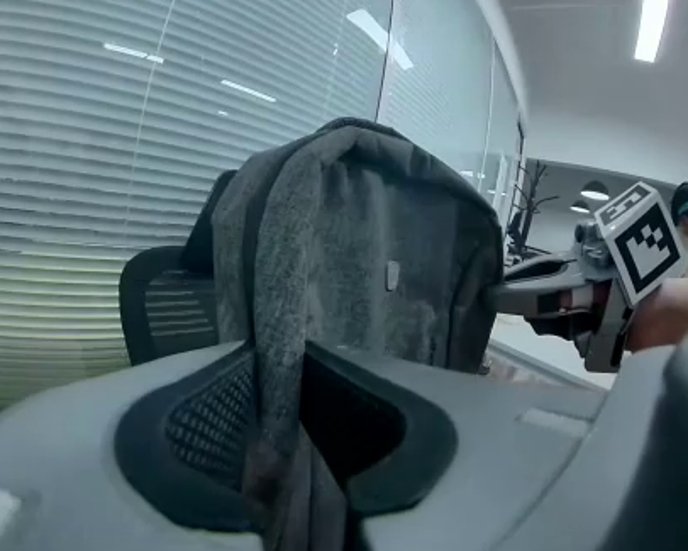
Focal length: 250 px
1. Straight-line distance, the surface at (90, 119) to the surface at (355, 46)?
[A] 206.6 centimetres [B] 110.9 centimetres [C] 59.5 centimetres
[C] 59.5 centimetres
2. Compared with the surface at (355, 46), is the surface at (90, 119) farther from the camera?
[A] No [B] Yes
[A] No
3. Could you estimate how far the surface at (466, 212) is from the camera?
[A] 22.0 centimetres [B] 32.7 centimetres
[A] 22.0 centimetres
